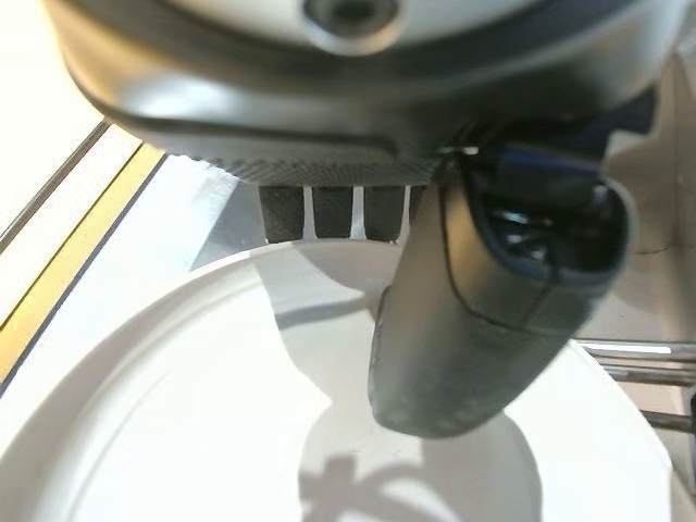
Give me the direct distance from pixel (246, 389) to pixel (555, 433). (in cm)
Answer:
About 10.5 centimeters, straight-line.
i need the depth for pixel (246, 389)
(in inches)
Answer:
Approximately 4.6 inches.
